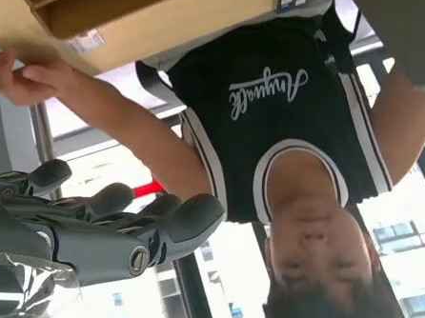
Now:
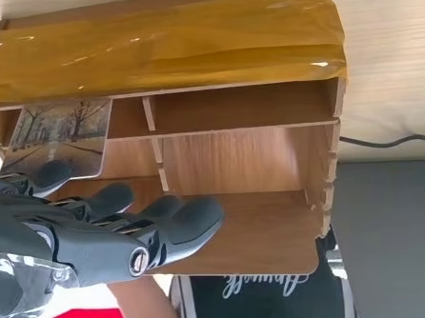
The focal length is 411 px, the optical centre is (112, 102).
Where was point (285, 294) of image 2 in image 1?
[289, 100]
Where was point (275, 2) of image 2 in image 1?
out of view
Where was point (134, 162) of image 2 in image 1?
out of view
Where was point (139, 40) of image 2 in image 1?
out of view
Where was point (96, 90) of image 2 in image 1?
out of view
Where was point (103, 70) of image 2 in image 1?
out of view
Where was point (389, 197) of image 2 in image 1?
out of view
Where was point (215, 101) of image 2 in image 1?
out of view
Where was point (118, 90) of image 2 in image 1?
out of view
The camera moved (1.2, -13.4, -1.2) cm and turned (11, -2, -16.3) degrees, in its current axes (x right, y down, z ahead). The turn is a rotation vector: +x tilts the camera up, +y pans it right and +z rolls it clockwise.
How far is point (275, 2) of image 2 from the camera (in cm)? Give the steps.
Match in image 1: out of view, so can't triangulate
Depth by eye: about 22.3 cm
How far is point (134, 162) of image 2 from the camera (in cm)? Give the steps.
Match in image 1: out of view, so can't triangulate
Depth by eye: about 32.1 cm
